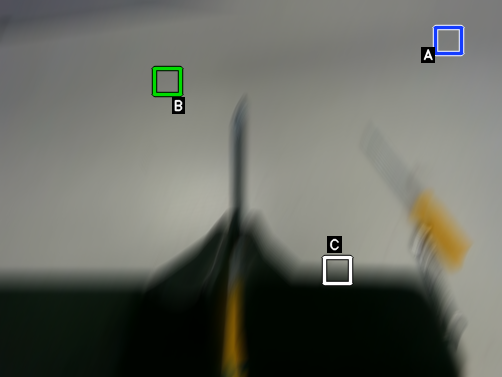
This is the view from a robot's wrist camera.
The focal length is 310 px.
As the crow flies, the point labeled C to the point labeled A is 0.30 meters.
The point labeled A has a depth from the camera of 0.36 meters.
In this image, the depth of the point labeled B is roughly 0.36 meters.
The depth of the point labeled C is 0.31 meters.
